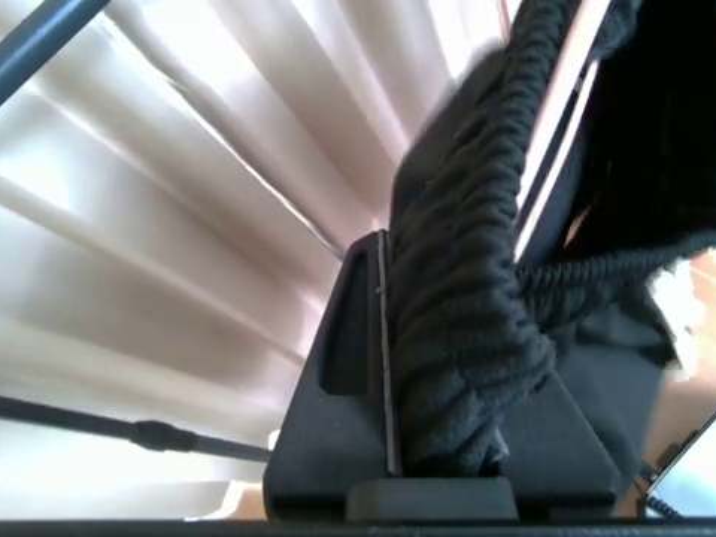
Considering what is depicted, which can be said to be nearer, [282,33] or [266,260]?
[282,33]

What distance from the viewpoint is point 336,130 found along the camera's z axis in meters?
0.826

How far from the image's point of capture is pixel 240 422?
105.6 centimetres

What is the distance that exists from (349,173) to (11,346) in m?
0.577

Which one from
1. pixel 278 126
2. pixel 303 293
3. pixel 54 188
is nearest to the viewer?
pixel 54 188

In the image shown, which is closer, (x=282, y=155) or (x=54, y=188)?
(x=54, y=188)

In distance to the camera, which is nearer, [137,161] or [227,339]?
[137,161]

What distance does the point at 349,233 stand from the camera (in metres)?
1.004

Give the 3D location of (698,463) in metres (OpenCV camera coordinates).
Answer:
(0.615, 0.351, 0.848)

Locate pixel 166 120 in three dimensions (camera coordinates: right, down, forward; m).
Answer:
(-0.245, -0.191, 0.629)

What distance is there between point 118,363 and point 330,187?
0.453 m

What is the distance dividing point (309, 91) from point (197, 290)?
1.184 feet

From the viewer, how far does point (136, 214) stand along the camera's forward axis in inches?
26.28

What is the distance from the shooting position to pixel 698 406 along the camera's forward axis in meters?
1.054

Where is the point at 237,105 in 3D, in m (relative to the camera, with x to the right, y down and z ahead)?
(-0.167, -0.229, 0.683)

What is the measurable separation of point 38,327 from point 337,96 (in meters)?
0.535

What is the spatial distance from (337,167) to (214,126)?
0.858 feet

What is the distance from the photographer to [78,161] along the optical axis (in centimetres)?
58.4

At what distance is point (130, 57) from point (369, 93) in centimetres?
38.1

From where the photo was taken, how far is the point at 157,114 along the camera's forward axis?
0.617 metres

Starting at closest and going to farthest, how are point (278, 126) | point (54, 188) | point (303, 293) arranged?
point (54, 188)
point (278, 126)
point (303, 293)

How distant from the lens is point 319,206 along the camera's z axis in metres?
0.901

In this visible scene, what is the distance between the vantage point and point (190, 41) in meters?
0.595
